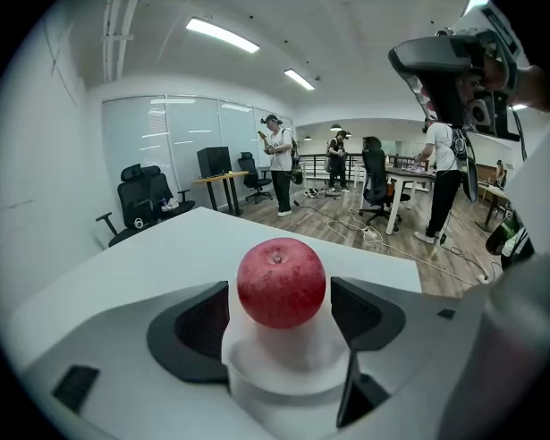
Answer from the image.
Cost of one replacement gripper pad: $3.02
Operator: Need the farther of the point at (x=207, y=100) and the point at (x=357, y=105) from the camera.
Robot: The point at (x=357, y=105).
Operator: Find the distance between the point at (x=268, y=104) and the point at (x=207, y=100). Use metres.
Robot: 1.95 m.
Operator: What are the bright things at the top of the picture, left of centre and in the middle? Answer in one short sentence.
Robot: They are long ceiling lights.
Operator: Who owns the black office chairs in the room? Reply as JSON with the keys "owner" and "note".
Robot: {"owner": null, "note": "The picture doesn't show who owns the chairs, so I can't tell."}
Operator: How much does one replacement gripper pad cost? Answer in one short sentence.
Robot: One replacement gripper pad costs $3.02.
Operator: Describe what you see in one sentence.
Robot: A round red fruit rests on a white holder between my dark gripper fingers at a white table, with people, desks and black office chairs in the bright room behind.
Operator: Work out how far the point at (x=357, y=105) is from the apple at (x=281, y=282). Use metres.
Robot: 5.26 m.
